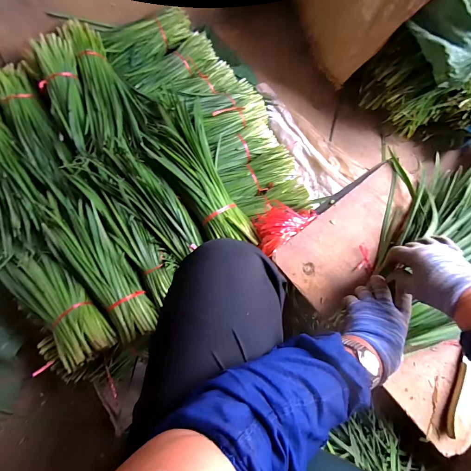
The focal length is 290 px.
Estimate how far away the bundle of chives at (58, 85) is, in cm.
67.5
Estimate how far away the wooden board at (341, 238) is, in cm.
56.8
